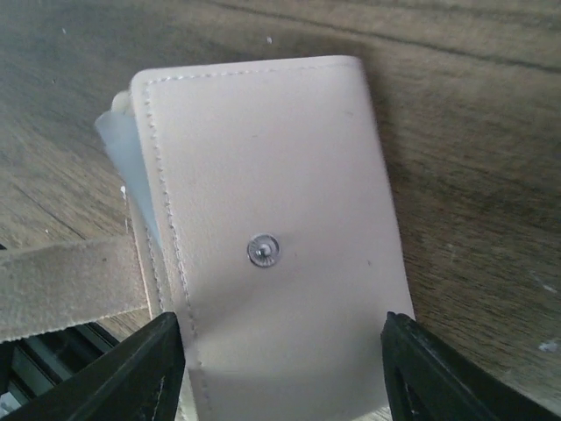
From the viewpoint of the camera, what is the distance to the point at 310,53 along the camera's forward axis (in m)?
0.127

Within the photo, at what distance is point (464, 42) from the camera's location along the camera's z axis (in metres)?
0.104

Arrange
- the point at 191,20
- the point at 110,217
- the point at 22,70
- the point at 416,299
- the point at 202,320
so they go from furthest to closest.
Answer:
1. the point at 22,70
2. the point at 110,217
3. the point at 191,20
4. the point at 416,299
5. the point at 202,320

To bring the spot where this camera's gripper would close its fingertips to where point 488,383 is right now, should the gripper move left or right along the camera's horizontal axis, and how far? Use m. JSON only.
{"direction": "right", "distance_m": 0.035}

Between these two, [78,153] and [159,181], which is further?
[78,153]

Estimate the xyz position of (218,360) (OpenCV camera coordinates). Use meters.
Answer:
(-0.017, 0.042, 0.095)

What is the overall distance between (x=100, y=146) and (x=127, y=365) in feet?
0.496

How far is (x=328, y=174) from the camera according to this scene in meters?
0.108

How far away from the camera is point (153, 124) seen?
9.8cm

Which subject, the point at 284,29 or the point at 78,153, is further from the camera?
the point at 78,153

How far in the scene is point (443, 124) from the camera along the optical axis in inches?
4.25

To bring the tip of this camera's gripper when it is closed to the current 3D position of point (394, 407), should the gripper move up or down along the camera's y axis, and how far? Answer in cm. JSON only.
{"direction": "down", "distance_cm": 1.7}

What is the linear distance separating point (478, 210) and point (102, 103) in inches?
7.24

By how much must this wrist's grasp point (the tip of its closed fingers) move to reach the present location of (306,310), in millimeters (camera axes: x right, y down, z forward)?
(7, -5, 6)

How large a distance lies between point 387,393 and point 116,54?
0.626 feet

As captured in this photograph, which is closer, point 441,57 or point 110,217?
point 441,57

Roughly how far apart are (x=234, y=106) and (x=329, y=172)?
0.117 feet

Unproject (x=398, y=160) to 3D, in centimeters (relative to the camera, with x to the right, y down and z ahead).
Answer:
(4.0, -1.7, 11.5)

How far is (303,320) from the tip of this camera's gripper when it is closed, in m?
0.009

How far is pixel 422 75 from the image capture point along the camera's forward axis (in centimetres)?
11.0

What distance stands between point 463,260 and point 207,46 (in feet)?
0.430

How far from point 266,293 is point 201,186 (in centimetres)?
3.7

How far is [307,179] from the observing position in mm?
106

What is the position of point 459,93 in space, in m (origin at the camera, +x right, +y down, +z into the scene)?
(0.056, -0.036, 0.105)

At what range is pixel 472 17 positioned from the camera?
0.335 ft

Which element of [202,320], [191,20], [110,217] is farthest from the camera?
[110,217]

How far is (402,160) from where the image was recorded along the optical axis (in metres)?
0.114
